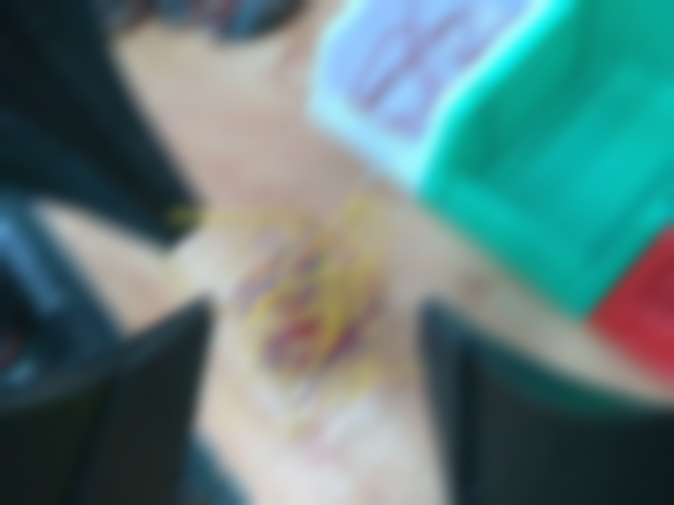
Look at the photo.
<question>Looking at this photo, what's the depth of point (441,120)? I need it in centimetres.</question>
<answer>26.4 centimeters</answer>
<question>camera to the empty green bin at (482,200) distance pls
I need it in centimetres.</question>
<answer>26.4 centimeters</answer>
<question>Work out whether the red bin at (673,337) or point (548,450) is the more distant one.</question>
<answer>the red bin at (673,337)</answer>
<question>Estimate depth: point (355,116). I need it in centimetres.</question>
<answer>32.1 centimeters</answer>
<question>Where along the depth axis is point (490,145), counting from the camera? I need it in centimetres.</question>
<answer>29.4 centimeters</answer>
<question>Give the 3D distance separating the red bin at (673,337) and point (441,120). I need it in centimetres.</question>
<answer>16.0 centimeters</answer>
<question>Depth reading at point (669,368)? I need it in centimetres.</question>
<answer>21.4 centimeters</answer>
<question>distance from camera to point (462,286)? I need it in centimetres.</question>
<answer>29.7 centimeters</answer>
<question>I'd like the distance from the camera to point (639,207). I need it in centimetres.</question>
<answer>27.5 centimeters</answer>
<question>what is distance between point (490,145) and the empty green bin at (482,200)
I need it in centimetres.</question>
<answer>5.1 centimeters</answer>
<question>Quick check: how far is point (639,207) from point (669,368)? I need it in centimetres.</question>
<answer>10.6 centimeters</answer>
